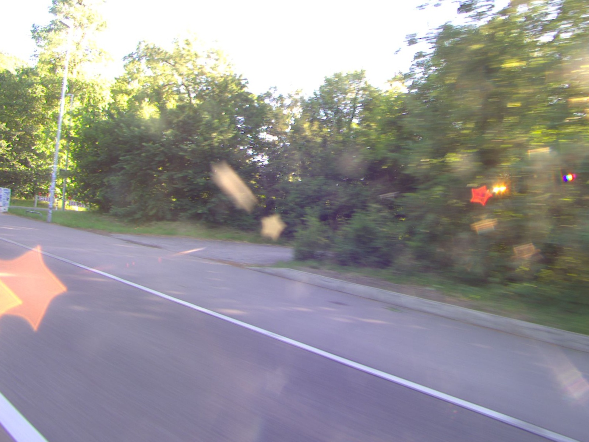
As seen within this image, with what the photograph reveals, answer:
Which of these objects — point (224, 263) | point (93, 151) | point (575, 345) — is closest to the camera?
point (575, 345)

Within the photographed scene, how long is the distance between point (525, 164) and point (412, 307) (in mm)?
3939

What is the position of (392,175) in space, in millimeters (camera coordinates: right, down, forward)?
(5747, -2546, 21073)

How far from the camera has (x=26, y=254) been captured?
9.24 metres

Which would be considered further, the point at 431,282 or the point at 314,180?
the point at 314,180

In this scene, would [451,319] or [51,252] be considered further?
[51,252]

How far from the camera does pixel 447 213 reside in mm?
12026

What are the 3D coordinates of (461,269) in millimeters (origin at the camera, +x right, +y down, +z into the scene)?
(4837, 1360, 10253)

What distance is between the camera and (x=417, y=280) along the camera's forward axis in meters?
10.3

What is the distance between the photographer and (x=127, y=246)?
47.0 feet

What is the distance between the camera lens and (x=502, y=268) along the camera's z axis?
33.3 ft

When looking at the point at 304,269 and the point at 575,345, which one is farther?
the point at 304,269

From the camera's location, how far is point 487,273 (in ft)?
34.6

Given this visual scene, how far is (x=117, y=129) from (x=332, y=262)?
19.4m

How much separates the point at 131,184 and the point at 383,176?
16311mm

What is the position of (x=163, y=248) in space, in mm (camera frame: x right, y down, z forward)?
(-5424, 1114, 15376)

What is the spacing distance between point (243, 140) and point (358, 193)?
833 centimetres

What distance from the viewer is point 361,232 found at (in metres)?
11.9

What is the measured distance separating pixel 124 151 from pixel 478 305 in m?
23.1

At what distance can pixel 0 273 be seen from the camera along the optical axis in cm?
679

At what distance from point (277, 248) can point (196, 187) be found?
7.07 metres

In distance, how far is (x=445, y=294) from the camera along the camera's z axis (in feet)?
29.9

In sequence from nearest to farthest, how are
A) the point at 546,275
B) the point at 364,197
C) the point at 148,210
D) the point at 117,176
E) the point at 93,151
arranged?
the point at 546,275 < the point at 364,197 < the point at 148,210 < the point at 117,176 < the point at 93,151
